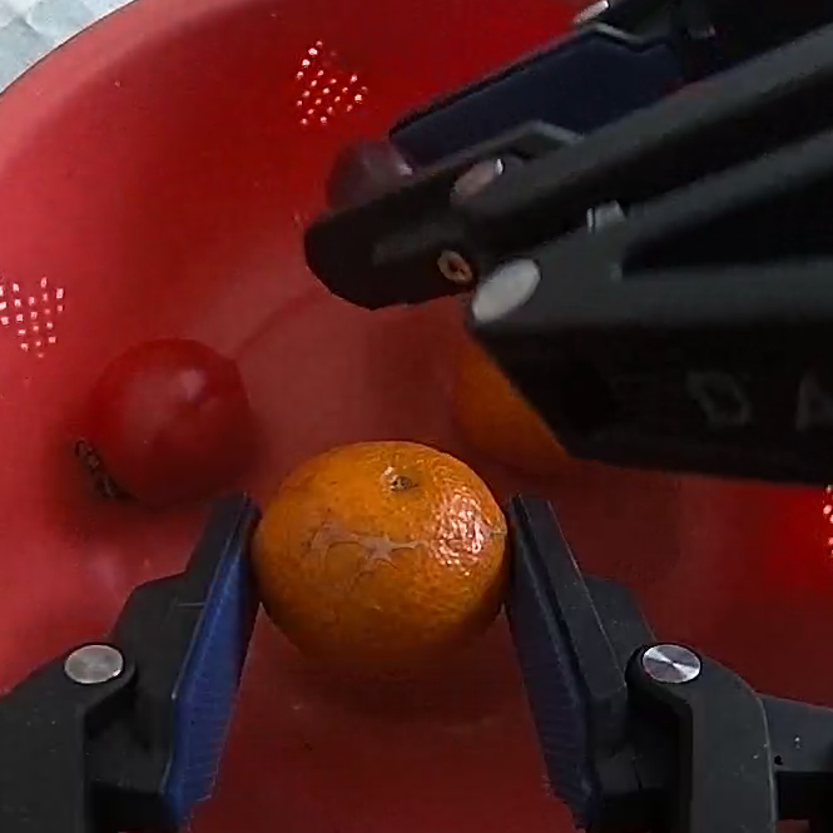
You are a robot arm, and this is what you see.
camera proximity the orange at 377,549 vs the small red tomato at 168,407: orange
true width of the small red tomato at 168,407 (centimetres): 3.2
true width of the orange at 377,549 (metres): 0.036
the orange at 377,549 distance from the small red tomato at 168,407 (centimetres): 5.7
